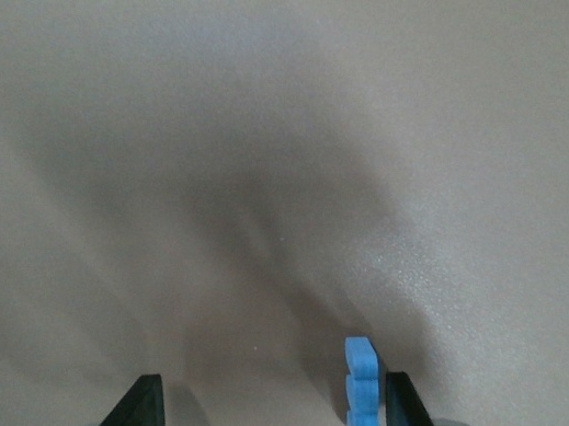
the point at x=423, y=56 distance from viewpoint = 5.8 inches
distance between the point at x=319, y=156 and the point at x=542, y=321 = 3.9 inches
the point at x=319, y=156 camera range = 5.9 inches
the blue letter at x=362, y=411 depth (from camera) = 5.1 inches
the point at x=67, y=211 camera distance = 6.1 inches
the point at x=542, y=321 depth from viewpoint = 5.8 inches
the point at x=3, y=319 range from camera = 6.2 inches
depth of the point at x=526, y=268 = 5.8 inches
